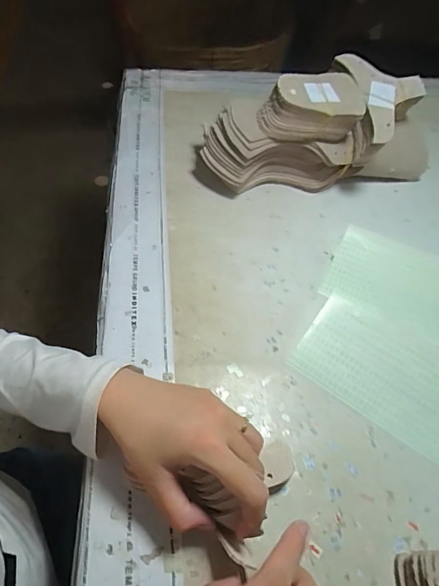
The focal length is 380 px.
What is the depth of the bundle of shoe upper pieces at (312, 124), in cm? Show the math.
Opposite edges: (203, 136), (425, 95)
Physical size: about 27.6 cm
Apparent size = sqrt((425 - 203)^2 + (136 - 95)^2) = 226 px
Distance = focal length * physical size / apparent size = 380 * 27.6 / 226 = 46.4 cm
